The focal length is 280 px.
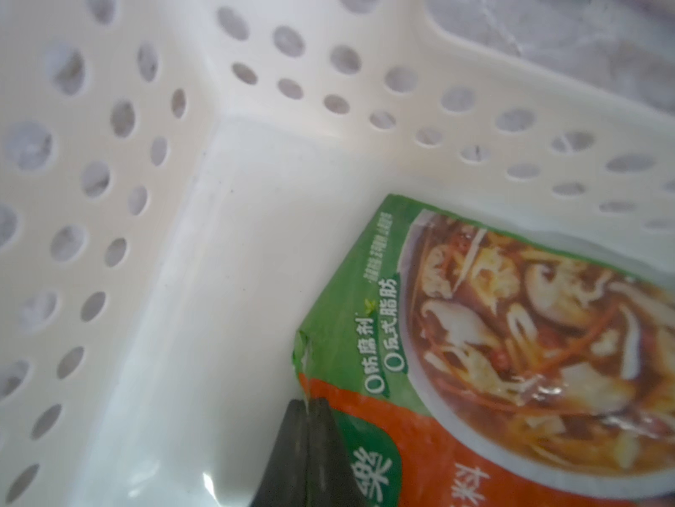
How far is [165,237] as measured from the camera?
0.303 feet

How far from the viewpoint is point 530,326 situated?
0.328 ft

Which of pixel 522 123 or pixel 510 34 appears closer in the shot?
pixel 522 123

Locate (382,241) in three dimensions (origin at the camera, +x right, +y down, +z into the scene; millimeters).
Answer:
(15, -4, 101)

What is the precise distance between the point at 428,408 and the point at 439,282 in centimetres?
3.8

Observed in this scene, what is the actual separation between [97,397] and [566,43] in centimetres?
21.6

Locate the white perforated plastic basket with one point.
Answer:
[86,175]

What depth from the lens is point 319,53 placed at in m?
0.074

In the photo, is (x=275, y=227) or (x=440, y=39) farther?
(x=275, y=227)

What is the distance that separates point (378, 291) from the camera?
98 millimetres

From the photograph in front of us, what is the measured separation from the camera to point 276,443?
7.2 cm

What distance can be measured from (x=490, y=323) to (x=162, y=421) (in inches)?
4.42

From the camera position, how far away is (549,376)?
0.324 feet

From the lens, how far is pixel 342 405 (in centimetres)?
9.1

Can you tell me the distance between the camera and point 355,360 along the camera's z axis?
93 millimetres

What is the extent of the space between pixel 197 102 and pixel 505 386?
0.434 feet

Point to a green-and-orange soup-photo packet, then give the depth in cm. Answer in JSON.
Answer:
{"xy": [524, 351], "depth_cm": 9.9}

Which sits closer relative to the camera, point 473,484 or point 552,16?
point 473,484

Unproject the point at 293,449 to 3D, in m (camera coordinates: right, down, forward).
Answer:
(-0.011, 0.045, 0.070)
